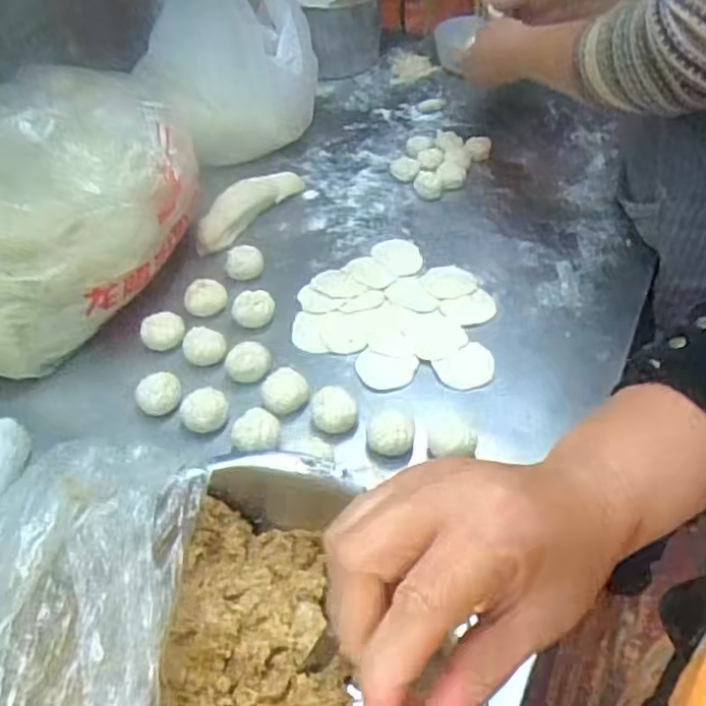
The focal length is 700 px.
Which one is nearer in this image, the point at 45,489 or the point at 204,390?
the point at 45,489

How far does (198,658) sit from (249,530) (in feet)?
0.305

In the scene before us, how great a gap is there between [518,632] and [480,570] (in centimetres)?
3.7

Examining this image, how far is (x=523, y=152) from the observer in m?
0.949

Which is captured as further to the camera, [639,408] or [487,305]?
[487,305]

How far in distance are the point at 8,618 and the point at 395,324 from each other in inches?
17.48

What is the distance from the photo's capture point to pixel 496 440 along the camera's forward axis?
0.614 metres

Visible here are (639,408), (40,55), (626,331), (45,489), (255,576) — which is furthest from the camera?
(40,55)

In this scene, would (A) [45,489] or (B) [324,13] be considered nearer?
(A) [45,489]

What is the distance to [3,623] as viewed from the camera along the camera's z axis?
14.71 inches

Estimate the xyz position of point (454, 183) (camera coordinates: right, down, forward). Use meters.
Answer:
(0.130, -0.218, 0.894)

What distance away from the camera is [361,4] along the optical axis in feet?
3.290

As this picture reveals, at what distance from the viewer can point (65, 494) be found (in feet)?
1.439

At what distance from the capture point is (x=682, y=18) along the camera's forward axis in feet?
1.899

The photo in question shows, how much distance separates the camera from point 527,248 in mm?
804

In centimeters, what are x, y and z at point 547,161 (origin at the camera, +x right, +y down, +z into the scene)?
(26.0, -25.6, 92.9)

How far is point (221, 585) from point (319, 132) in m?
0.678

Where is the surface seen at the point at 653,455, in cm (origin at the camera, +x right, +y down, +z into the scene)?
(11.9, 4.0, 27.5)

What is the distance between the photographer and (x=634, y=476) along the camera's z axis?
27.0 cm

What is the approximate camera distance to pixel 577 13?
957 millimetres

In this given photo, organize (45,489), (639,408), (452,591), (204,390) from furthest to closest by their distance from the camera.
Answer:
(204,390)
(45,489)
(639,408)
(452,591)

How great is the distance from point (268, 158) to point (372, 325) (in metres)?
0.335

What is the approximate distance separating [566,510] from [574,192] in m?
0.720
